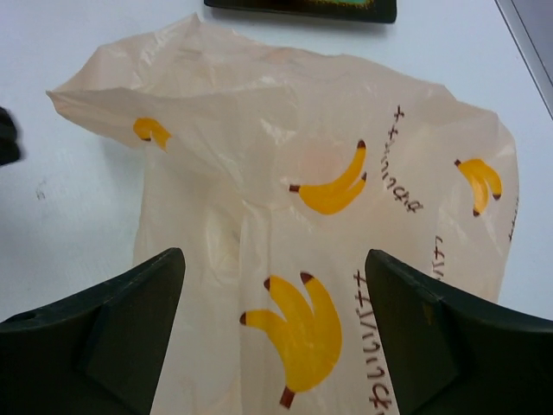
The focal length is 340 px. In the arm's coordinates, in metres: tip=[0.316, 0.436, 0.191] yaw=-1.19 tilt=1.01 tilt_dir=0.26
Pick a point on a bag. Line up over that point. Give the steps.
Bag: pixel (295, 160)
Going straight down, the gripper lands at: (261, 257)
Gap right in the image: about 0.020 m
Gap up in the image: about 0.058 m
Image right, in the arm's axes = (cos(yaw), sin(yaw)) = (cos(-1.19), sin(-1.19)) = (0.372, -0.928)
Image up, in the arm's axes = (-sin(yaw), cos(yaw)) = (0.928, 0.372)
Move = gap right * image right + gap up * image up = 0.020 * (0.372, -0.928) + 0.058 * (0.928, 0.372) = (0.061, 0.003) m
New position = tip + move = (0.316, 0.436) + (0.061, 0.003) = (0.377, 0.439) m
Distance to move = sqrt(0.061^2 + 0.003^2) = 0.061 m
Already lined up (within 0.02 m)? 0.061 >= 0.02, so no
